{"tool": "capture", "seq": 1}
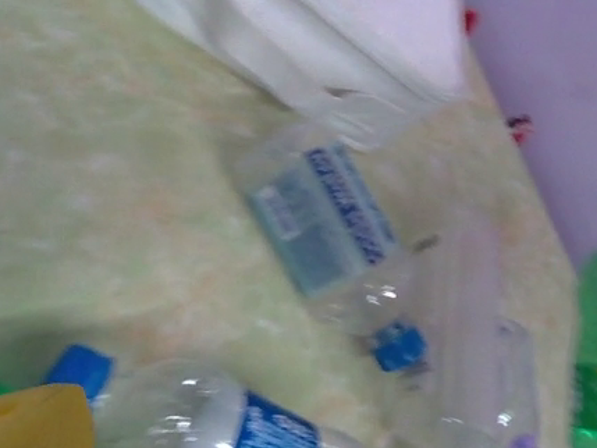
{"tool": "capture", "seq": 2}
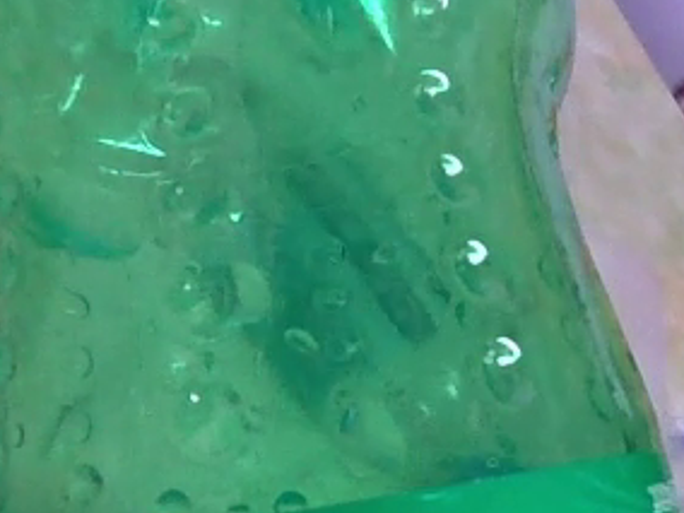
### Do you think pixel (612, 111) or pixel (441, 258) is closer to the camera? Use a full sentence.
Out of pixel (612, 111) and pixel (441, 258), closest to the camera is pixel (441, 258).

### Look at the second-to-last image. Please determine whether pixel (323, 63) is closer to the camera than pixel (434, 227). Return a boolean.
true

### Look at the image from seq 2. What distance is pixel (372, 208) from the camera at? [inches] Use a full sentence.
The distance between the lens and pixel (372, 208) is 3 inches.

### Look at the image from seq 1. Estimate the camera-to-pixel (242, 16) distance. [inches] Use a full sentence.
From the lens, pixel (242, 16) is about 13 inches away.

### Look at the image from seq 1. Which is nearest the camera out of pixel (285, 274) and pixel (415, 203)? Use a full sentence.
Checking pixel (285, 274) against pixel (415, 203), the one with less depth is pixel (285, 274).

